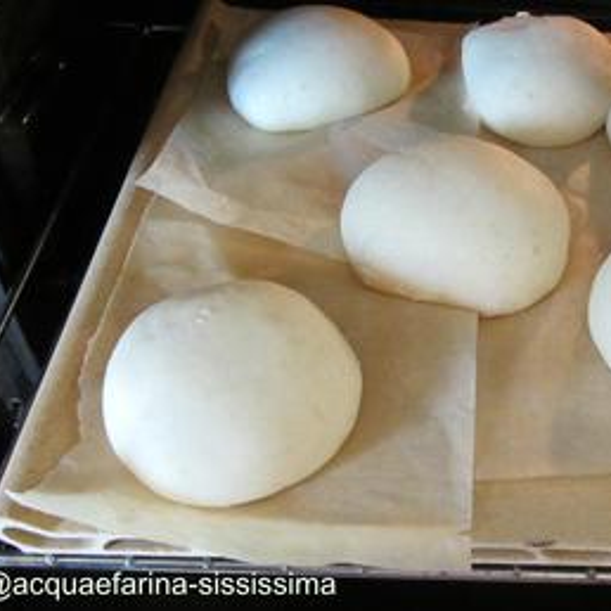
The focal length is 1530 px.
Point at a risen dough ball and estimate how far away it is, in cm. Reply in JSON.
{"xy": [230, 394], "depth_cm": 64.0}
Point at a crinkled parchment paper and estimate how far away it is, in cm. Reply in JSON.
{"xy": [370, 470], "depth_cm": 66.0}
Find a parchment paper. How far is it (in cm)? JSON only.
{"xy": [605, 207], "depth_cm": 80.4}
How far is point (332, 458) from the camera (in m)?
0.664
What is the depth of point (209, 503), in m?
0.639
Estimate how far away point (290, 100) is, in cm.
81.2
